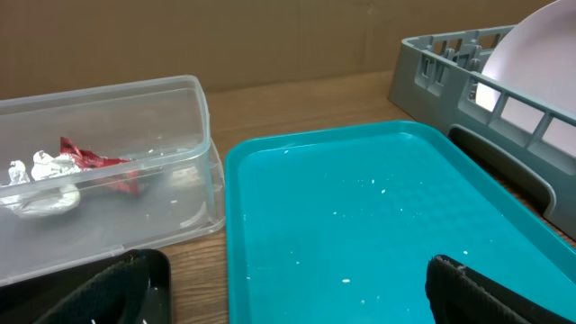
[INFO] fingertip distance (the red crinkled snack wrapper): 19.4 cm.
